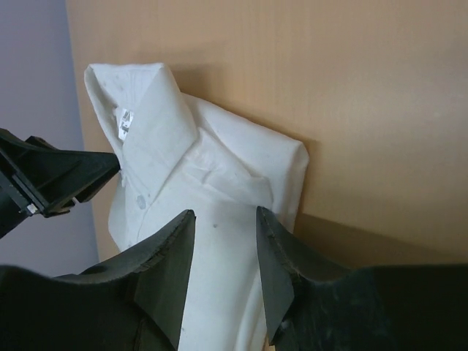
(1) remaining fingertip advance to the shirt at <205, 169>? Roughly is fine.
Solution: 3 cm
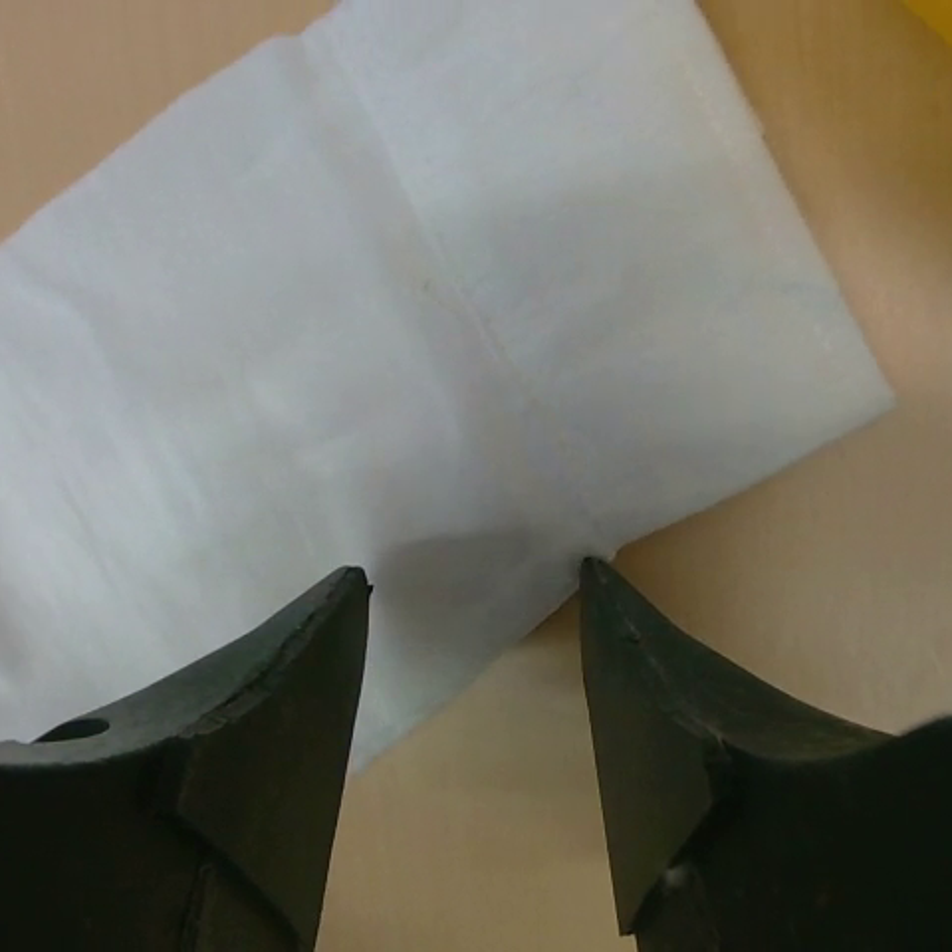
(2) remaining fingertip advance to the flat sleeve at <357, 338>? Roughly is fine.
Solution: 4 cm
